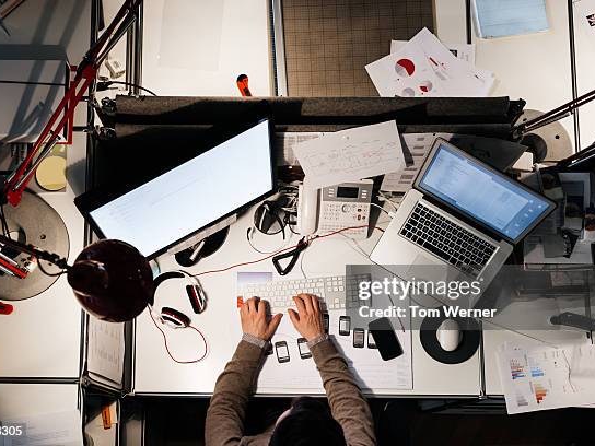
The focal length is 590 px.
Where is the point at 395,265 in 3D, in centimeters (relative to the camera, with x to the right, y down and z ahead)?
(27, 12, 164)

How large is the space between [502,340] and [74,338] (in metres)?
1.10

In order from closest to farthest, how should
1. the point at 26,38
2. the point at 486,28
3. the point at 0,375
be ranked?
the point at 0,375, the point at 26,38, the point at 486,28

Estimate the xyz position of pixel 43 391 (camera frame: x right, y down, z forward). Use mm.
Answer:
(-527, 350, 1209)

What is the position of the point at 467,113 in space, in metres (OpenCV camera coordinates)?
(0.39, -0.25, 1.37)

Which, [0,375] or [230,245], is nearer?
[0,375]

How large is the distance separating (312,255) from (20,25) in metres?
0.97

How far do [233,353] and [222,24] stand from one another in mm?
953

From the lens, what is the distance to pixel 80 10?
1429mm

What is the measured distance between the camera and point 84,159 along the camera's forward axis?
1313 millimetres

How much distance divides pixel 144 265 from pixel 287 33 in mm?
977

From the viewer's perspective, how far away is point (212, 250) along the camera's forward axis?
1.65 m

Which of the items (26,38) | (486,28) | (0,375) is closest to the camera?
(0,375)

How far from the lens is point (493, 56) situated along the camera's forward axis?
5.76 feet

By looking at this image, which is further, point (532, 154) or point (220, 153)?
point (532, 154)

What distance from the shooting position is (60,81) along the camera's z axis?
1.31 meters

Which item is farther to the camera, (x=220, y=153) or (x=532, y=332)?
(x=532, y=332)

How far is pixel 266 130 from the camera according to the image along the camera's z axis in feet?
4.33

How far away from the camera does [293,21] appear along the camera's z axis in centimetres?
172

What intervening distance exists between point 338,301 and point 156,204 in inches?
23.2

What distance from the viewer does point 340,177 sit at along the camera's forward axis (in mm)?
1489

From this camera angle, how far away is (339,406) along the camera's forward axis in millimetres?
1510

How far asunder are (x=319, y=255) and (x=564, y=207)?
67 centimetres
